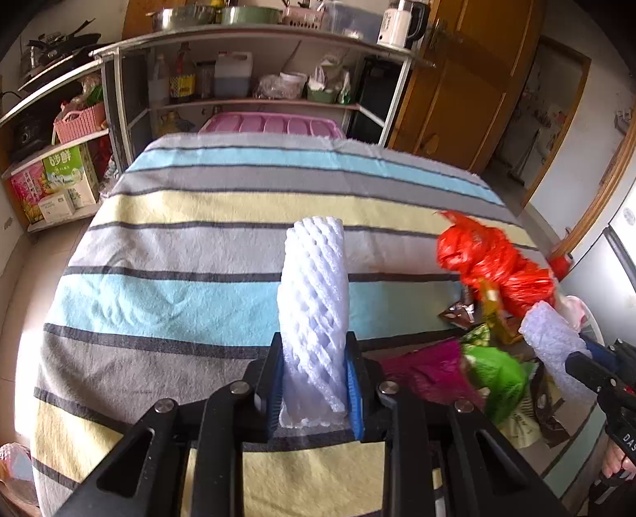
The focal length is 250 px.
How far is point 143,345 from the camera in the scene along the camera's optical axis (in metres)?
0.112

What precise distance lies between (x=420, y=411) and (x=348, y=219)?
18.1 cm

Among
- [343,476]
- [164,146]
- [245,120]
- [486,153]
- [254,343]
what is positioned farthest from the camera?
[486,153]

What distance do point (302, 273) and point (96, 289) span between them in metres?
0.149

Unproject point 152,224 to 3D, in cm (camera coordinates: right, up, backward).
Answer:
(-13.7, 3.0, -17.6)

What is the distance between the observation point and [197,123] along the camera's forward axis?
0.944m

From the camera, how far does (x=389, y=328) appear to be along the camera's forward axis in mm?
156

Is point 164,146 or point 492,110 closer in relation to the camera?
point 164,146

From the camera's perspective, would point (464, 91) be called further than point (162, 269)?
Yes

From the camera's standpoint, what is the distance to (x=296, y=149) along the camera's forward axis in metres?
0.304

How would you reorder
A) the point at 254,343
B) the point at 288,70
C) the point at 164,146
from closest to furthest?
1. the point at 254,343
2. the point at 164,146
3. the point at 288,70

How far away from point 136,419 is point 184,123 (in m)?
1.204

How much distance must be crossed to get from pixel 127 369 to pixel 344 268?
0.137m

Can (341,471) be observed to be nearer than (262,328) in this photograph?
Yes

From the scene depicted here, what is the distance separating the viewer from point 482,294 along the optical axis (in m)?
0.140

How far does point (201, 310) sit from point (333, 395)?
92 mm

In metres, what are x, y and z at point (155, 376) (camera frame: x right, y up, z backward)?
(-0.088, -0.063, -0.104)

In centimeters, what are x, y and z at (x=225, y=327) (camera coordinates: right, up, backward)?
(-5.4, -3.9, -13.5)

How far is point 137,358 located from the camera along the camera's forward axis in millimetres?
107

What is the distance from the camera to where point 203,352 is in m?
0.121

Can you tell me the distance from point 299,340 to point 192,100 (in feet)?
3.793

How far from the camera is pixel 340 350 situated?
0.104 m

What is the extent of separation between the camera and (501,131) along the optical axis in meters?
1.111
